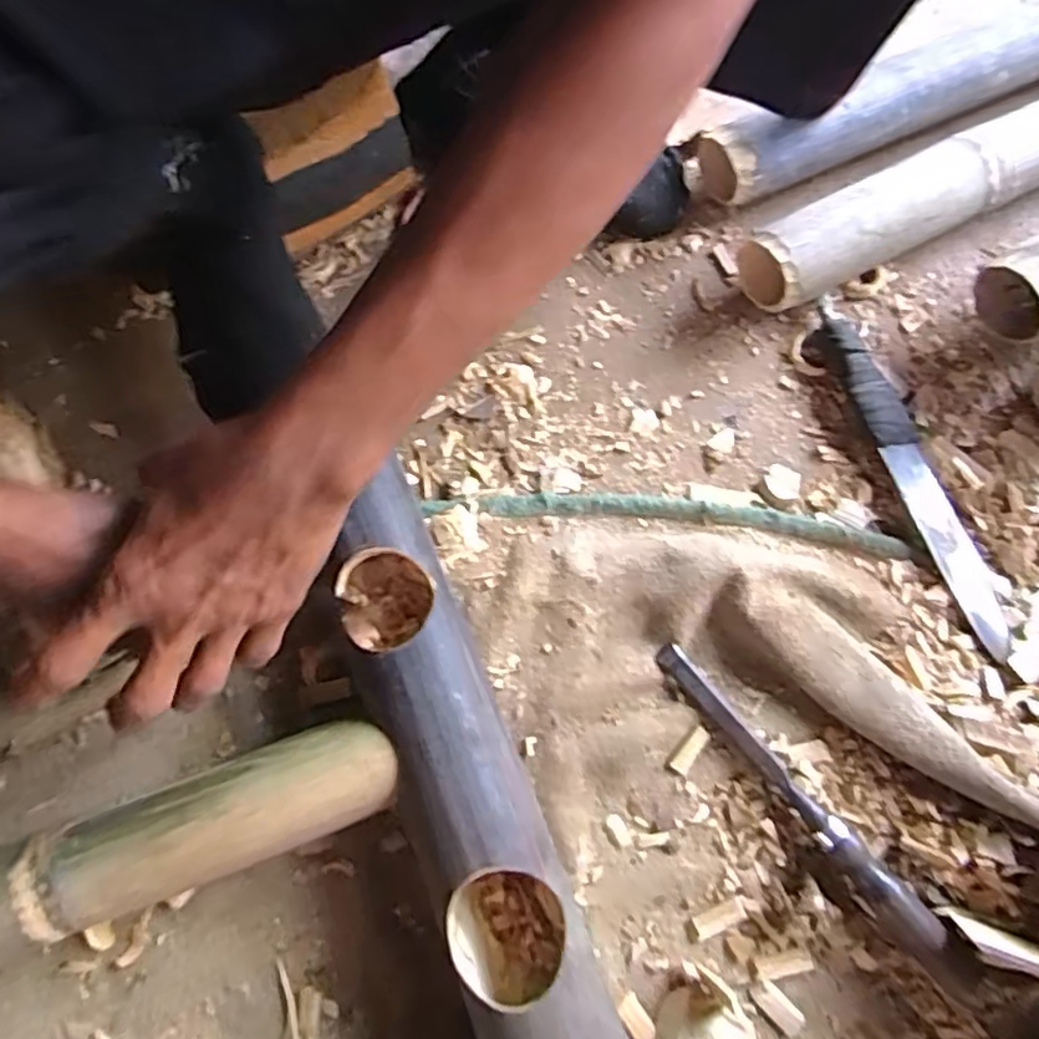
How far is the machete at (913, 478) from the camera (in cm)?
52.0
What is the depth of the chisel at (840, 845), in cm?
44.7
